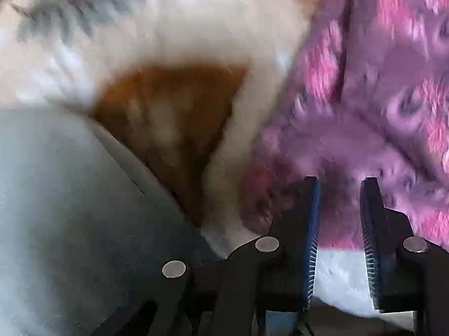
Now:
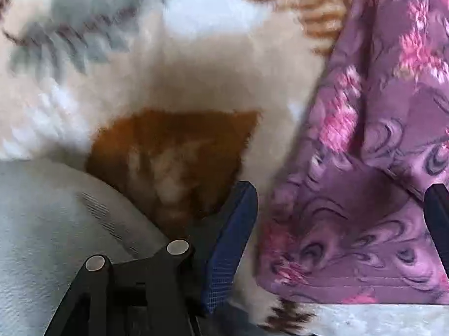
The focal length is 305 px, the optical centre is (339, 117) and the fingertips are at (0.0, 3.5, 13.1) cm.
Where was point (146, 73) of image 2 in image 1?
[148, 34]
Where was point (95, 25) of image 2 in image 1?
out of view
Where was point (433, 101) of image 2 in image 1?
[408, 53]
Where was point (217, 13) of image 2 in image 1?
out of view
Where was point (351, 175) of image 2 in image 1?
[332, 118]
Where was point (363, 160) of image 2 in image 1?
[342, 104]
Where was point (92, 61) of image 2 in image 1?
[99, 25]
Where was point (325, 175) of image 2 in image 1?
[308, 118]
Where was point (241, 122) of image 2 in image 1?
[234, 74]
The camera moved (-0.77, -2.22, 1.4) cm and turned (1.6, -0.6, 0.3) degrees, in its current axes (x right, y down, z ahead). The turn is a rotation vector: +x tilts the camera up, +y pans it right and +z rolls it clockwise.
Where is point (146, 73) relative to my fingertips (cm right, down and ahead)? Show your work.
In image 1: (148, 34)
Lens distortion: too large to triangulate
Depth ≈ 14.3 cm
Right of the camera ≈ -10.7 cm
Down from the camera ≈ -2.4 cm
Offset = (right, down, depth) - fingertips = (-10.7, -2.4, 14.3) - (0.0, 3.5, 13.1) = (-10.7, -5.9, 1.2) cm
Would closing now pinch that exact spot? no
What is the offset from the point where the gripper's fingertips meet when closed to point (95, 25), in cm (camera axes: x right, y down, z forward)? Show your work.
In image 1: out of view, so can't triangulate
Depth ≈ 14.0 cm
Right of the camera ≈ -15.4 cm
Down from the camera ≈ -5.8 cm
Offset = (right, down, depth) - fingertips = (-15.4, -5.8, 14.0) - (0.0, 3.5, 13.1) = (-15.4, -9.3, 0.9) cm
Would closing now pinch that exact spot? no
